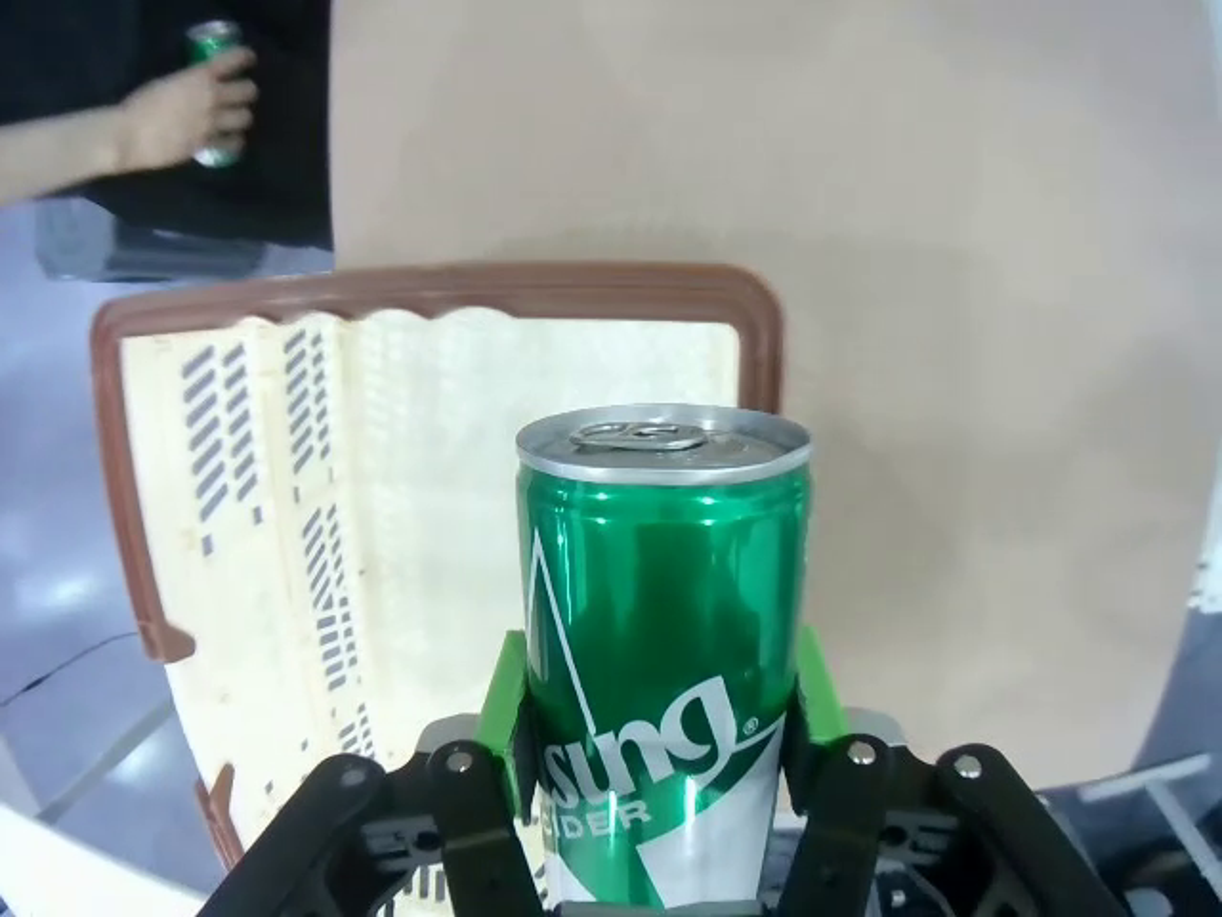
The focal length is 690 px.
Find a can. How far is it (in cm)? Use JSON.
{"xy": [663, 514], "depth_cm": 10.0}
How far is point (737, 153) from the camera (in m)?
0.349
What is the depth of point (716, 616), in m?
0.104
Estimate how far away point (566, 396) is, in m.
0.397
